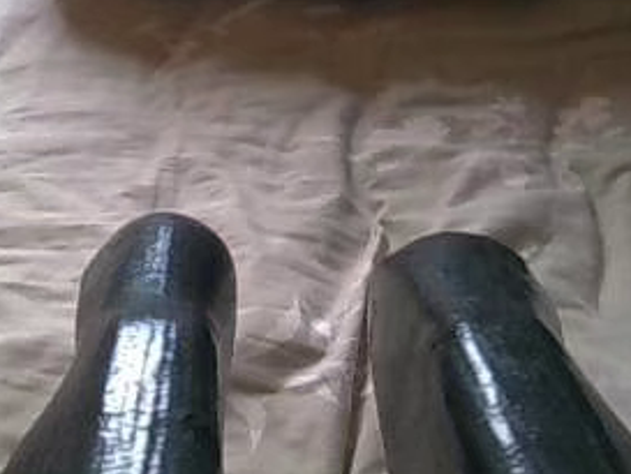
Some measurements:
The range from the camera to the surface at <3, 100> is 0.711m.
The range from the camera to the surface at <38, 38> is 0.780m.
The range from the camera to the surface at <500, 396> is 0.071m.
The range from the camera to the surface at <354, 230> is 0.590m.
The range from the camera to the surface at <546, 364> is 0.075m.
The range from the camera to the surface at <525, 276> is 0.091m.
